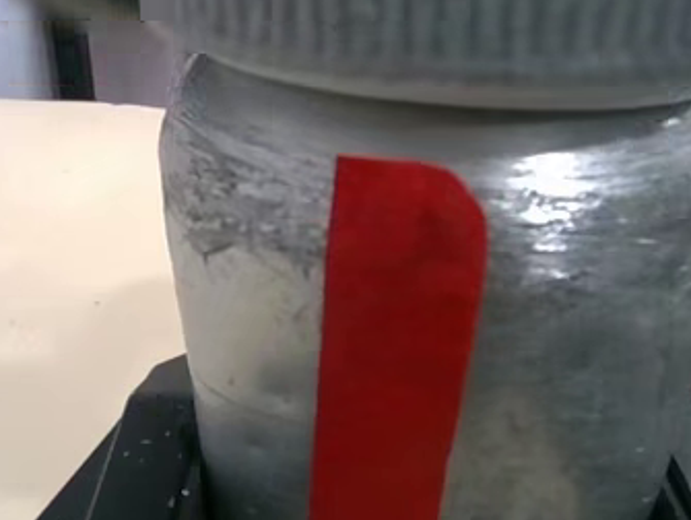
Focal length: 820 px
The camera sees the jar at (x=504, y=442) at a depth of 5.7 centimeters.
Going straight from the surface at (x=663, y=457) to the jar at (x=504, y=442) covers 1.6 centimeters.
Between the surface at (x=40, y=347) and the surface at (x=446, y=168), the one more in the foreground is the surface at (x=446, y=168).
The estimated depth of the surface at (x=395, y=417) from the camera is 5.7 centimeters.
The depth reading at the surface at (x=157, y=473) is 6.7 centimeters.
